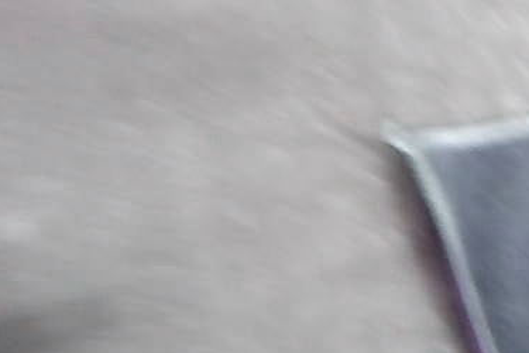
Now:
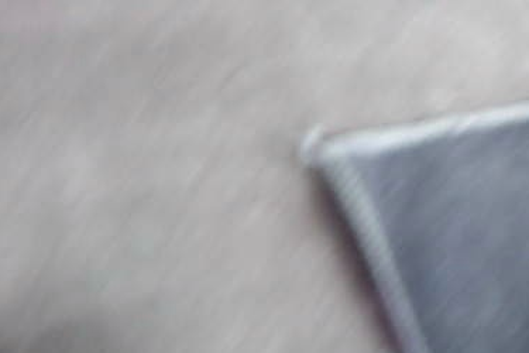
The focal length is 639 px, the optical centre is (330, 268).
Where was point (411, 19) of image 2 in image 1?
[487, 21]
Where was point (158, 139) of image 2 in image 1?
[256, 124]
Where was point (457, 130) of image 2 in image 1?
[528, 132]
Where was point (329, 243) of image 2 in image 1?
[405, 232]
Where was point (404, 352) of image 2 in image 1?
[471, 341]
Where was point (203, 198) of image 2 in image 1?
[294, 182]
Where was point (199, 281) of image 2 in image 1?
[289, 260]
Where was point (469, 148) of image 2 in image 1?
out of view
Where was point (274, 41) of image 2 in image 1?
[361, 37]
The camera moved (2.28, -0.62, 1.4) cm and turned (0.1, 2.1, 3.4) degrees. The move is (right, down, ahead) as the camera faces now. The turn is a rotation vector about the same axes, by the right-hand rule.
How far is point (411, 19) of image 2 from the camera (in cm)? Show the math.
Match in image 1: (487, 21)
Lens distortion: small
Without the rotation = (487, 21) rotated by (-0.1, -2.1, -3.4) degrees = (448, 16)
Disparity in x = 448 - 411 = 37 px
Pixels from centre = 448 - 330 = 118 px
Depth = (focal length × move right - pixels from centre × move ahead) / disparity = (639 × 2.28 - 118 × 1.4) / 37 = (1456.92 - 165.2) / 37 = 1291.72 / 37 = 34.9 cm
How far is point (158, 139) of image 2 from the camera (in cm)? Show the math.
Match in image 1: (256, 124)
Lens distortion: small
Without the rotation = (256, 124) rotated by (-0.1, -2.1, -3.4) degrees = (224, 130)
Disparity in x = 224 - 158 = 66 px
Pixels from centre = 224 - 330 = -106 px
Depth = (focal length × move right - pixels from centre × move ahead) / disparity = (639 × 2.28 - (-106) × 1.4) / 66 = (1456.92 - (-148.4)) / 66 = 1605.32 / 66 = 24.3 cm
